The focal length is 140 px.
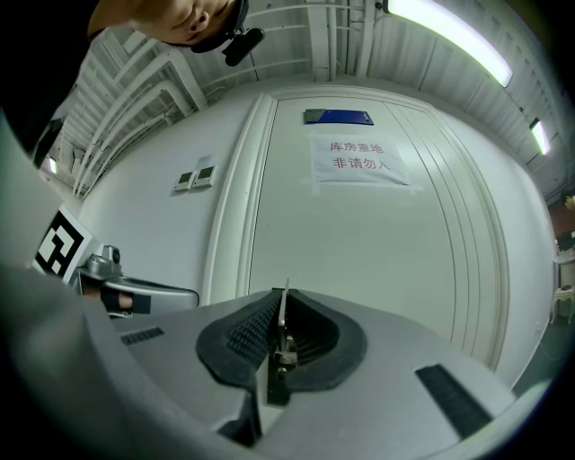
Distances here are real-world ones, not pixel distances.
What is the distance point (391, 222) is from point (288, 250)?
0.27 m

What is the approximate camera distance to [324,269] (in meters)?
0.29

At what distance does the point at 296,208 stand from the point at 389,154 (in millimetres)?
382

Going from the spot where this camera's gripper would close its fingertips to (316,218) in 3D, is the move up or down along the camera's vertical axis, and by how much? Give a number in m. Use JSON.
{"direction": "up", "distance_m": 0.072}

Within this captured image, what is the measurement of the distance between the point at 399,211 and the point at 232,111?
36.31 inches

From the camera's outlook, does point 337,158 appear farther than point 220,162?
No

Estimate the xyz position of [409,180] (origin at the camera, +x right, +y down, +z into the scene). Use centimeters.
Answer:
(37.7, -14.5, 32.6)

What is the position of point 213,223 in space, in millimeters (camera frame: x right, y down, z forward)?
(-199, -9, 335)

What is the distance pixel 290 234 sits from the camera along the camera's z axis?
0.33 meters

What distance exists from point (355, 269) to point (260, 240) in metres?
0.24

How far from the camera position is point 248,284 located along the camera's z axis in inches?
11.86

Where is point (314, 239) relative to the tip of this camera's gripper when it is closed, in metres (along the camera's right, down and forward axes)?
(0.068, -0.023, 0.209)

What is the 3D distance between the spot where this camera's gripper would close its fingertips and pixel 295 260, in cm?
20.3

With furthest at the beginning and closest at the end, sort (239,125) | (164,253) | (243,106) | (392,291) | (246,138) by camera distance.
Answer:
1. (243,106)
2. (239,125)
3. (246,138)
4. (164,253)
5. (392,291)

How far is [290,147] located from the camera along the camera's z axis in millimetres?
427

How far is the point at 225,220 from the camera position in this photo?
1.116 feet

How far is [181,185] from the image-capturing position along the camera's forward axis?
439mm

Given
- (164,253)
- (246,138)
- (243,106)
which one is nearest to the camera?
(164,253)

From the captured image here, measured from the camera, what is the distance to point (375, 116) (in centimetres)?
44.2

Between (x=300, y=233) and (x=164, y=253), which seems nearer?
(x=300, y=233)

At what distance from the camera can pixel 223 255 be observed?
312mm

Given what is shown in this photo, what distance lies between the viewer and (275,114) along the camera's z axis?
52.6 centimetres

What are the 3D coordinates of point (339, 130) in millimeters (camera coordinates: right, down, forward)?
(191, -359, 428)

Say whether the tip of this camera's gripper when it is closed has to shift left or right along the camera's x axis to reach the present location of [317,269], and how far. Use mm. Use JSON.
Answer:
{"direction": "right", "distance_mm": 73}

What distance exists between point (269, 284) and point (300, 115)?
25.75 inches

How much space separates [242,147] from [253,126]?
5.63 inches

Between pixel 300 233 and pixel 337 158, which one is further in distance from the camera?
pixel 337 158
